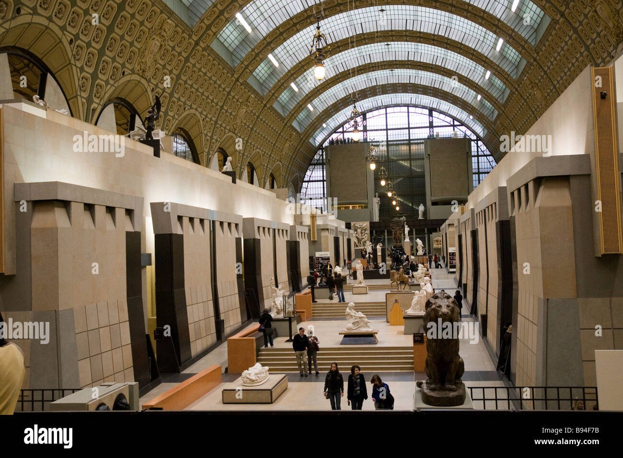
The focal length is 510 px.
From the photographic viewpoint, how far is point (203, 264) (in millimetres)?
17578

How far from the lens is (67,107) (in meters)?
21.8

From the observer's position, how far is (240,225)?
22.1 metres

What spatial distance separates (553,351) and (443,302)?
7.84ft

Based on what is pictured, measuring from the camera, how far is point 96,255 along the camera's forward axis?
11391 millimetres

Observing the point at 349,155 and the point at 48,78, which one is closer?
the point at 48,78

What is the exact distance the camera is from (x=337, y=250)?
47.4m

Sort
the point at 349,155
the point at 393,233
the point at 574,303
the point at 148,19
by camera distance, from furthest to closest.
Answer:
the point at 349,155, the point at 393,233, the point at 148,19, the point at 574,303

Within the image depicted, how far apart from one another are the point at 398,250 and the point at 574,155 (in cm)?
3541

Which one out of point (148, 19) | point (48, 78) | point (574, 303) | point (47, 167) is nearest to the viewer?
point (574, 303)

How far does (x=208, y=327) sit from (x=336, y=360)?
15.6ft

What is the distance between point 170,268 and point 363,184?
52.2 meters

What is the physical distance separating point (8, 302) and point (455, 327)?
8.25m

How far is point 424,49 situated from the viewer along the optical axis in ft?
159

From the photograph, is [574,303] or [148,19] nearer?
[574,303]

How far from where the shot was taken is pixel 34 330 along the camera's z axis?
9609 millimetres

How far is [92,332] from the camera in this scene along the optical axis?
1095 cm

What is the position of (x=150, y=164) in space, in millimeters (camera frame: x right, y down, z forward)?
(-4921, -1987, 15531)

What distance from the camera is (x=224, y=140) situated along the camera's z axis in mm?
38938

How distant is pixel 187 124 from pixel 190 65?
4.54 meters

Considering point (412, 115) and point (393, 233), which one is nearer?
point (393, 233)

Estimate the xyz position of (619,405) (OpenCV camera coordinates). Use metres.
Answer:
(4.14, 2.37, 6.82)

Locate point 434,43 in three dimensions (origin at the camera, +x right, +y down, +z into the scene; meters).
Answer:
(10.28, -15.47, 42.28)
